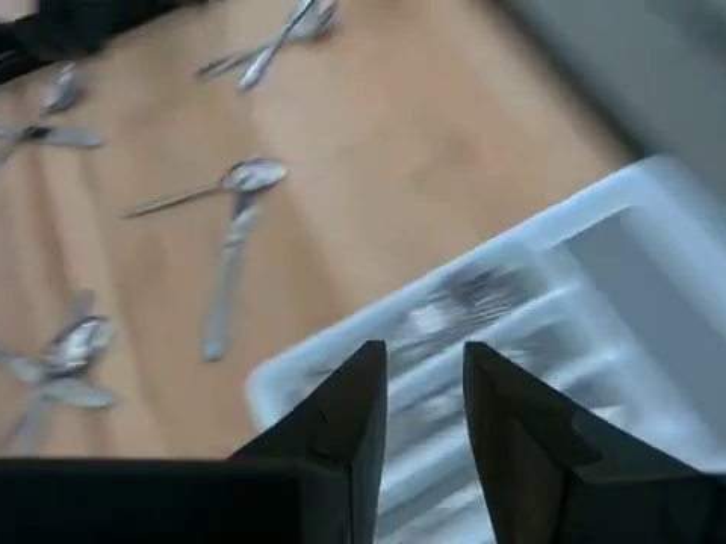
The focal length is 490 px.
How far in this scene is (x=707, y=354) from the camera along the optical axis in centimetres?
38.3

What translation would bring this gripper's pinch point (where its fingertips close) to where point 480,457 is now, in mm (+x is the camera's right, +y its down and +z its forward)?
(8, 15, -19)

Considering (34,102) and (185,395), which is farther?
(34,102)

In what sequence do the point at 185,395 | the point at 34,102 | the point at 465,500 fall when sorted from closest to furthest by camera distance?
the point at 465,500 → the point at 185,395 → the point at 34,102

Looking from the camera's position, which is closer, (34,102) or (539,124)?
(539,124)

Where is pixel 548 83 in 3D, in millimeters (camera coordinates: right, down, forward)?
(197, -200, 511)

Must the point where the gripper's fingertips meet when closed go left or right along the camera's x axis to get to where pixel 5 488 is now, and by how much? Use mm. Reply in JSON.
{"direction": "left", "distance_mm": 40}

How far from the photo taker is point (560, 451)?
6.1 cm

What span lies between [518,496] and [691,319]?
16.04 inches

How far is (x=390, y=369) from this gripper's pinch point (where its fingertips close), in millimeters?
297

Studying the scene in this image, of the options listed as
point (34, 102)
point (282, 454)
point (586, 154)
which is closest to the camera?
point (282, 454)

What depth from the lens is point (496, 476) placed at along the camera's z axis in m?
0.08

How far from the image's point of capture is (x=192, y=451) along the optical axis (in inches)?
16.17

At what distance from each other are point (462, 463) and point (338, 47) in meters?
0.47

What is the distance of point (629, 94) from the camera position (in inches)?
19.52

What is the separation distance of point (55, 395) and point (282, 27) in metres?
0.47

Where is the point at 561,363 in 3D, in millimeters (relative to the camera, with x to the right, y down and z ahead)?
(161, 74, 389)

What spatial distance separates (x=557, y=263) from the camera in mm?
390

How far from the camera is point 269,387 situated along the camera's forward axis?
388 millimetres

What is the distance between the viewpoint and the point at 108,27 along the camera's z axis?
0.62 meters

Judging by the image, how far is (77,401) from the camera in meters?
0.44

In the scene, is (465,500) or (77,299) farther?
(77,299)

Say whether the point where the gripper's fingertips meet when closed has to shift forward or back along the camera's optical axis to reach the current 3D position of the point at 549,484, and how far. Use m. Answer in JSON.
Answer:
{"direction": "back", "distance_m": 0.045}

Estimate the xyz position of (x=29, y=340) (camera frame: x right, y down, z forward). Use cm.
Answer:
(-31.6, 6.5, 46.9)

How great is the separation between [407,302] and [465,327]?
2.02 inches

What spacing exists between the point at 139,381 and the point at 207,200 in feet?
0.62

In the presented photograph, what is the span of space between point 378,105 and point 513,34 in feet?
0.58
